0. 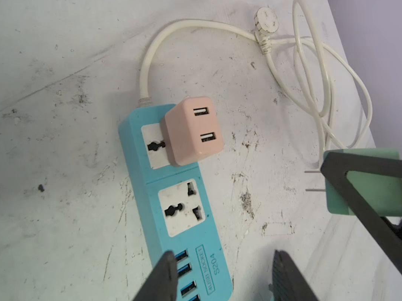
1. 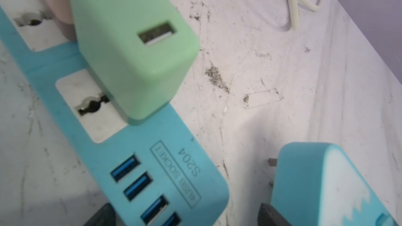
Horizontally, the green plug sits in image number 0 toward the right.
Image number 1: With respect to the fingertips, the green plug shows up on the left side of the frame.
